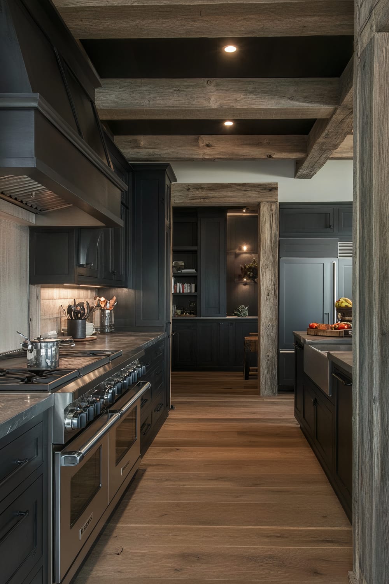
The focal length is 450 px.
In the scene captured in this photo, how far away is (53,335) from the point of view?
2594 mm

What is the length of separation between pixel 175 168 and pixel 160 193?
1.21m

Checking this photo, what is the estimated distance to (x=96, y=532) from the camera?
2.15 m

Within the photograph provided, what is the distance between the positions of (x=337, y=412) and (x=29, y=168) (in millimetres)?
2220

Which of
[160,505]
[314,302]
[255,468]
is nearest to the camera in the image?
[160,505]

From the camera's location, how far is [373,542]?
6.07 feet

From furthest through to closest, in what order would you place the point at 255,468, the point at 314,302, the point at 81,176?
the point at 314,302 > the point at 255,468 > the point at 81,176

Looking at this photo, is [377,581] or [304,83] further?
[304,83]

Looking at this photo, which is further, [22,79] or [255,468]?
[255,468]

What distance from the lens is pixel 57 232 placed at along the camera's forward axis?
3.18 meters

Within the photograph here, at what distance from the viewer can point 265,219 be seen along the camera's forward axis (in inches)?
234

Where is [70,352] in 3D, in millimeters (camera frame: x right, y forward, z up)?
(-780, 2855, -381)

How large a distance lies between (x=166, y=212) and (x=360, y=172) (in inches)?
124

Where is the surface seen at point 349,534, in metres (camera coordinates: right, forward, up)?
(0.85, 2.49, -1.33)

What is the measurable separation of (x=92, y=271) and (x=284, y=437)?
235cm

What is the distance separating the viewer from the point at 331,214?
6078 millimetres

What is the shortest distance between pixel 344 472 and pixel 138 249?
9.85 feet

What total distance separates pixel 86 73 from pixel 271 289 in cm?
374

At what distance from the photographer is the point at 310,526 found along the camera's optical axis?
8.46 feet

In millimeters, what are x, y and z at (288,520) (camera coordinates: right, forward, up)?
(550, 2643, -1330)

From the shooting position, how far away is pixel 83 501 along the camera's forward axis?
1979mm

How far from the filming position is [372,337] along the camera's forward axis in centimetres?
190

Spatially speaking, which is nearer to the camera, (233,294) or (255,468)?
(255,468)
